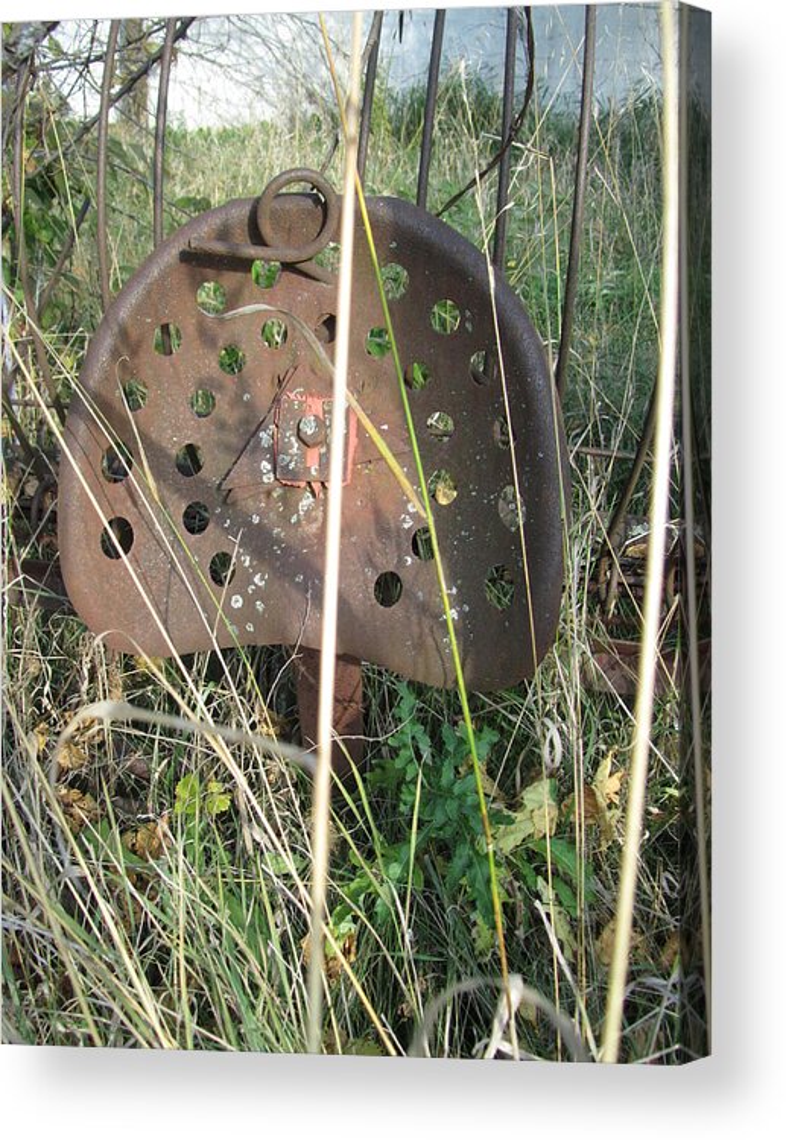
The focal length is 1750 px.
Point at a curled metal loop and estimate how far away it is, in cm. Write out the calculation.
Position in the image: (271, 234)
Opposite edges: (192, 253), (339, 205)
Size in the image = √((339 - 192)² + (253 - 205)²) = 155 px
Real size ≈ 13.1 cm
Depth = focal length × real size / size in the image = 1750 × 13.1 / 155 = 147.9 cm
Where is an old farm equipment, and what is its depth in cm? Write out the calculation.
Position in the image: (265, 440)
Opposite edges: (82, 376), (557, 522)
Size in the image = √((557 - 82)² + (522 - 376)²) = 497 px
Real size ≈ 43.6 cm
Depth = focal length × real size / size in the image = 1750 × 43.6 / 497 = 153.5 cm
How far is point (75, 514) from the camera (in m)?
1.506
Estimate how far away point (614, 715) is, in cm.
162.4
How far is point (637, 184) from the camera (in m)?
1.667
